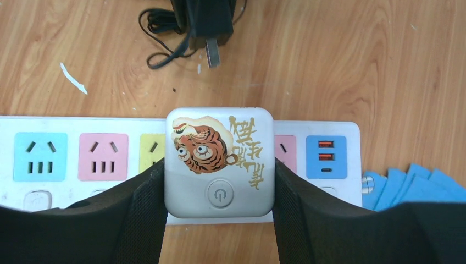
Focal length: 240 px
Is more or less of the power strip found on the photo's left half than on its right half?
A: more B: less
A: more
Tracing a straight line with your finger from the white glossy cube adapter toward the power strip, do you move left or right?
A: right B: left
B: left
